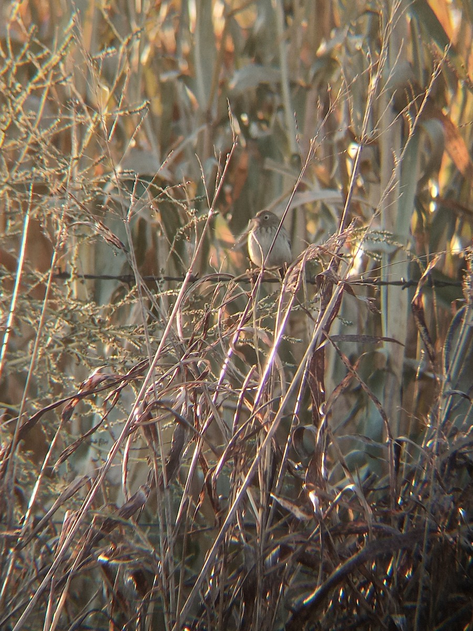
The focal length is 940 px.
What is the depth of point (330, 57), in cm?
153.9
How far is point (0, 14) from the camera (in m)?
1.456
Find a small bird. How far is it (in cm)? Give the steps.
Position in the image: (265, 240)
Edge pixels: (259, 211), (277, 267)
Apparent size = √((277 - 259)² + (267 - 211)²) = 59 px
Actual size ≈ 9.5 cm
Distance from the camera = focal length · actual size / apparent size = 940 · 9.5 / 59 = 151.4 cm
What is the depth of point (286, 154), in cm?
156.1
